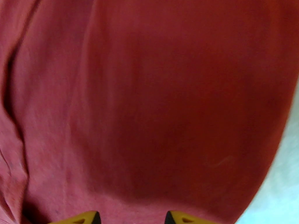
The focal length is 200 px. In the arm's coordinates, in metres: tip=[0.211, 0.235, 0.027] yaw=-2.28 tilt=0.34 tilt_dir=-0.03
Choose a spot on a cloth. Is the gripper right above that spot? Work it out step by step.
Cloth: at (143, 87)
Going straight down, the gripper lands at: (138, 190)
Error right in the image ≈ 0.002 m
Error up in the image ≈ 0.059 m
Image right, in the arm's axes = (cos(yaw), sin(yaw)) = (cos(-2.28), sin(-2.28)) = (-0.651, -0.759)
Image up, in the arm's axes = (-sin(yaw), cos(yaw)) = (0.759, -0.651)
Move = error right × image right + error up × image up = 0.002 × (-0.651, -0.759) + 0.059 × (0.759, -0.651) = (0.043, -0.040) m
New position = tip + move = (0.211, 0.235) + (0.043, -0.040) = (0.254, 0.195) m
Length of the move = √(0.043² + (-0.040)²) = 0.059 m
Lined up (within 0.02 m)? 0.059 ≥ 0.02, so no
